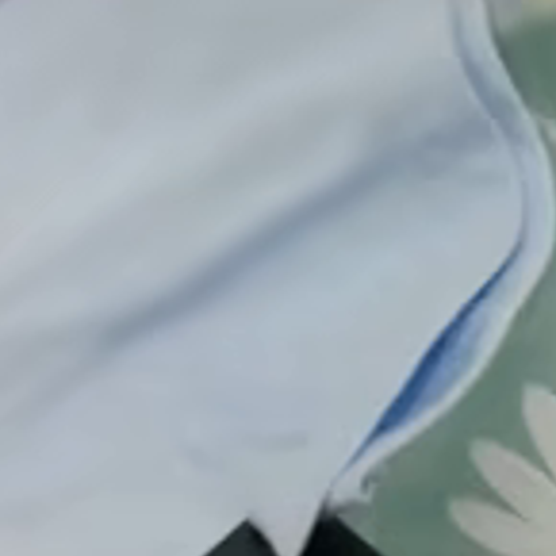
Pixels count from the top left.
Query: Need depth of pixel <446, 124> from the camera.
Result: 21.9 centimeters
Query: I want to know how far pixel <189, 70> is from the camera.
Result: 24.5 centimeters
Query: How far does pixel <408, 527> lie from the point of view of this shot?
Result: 25.4 centimeters
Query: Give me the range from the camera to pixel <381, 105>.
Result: 22.4 centimeters
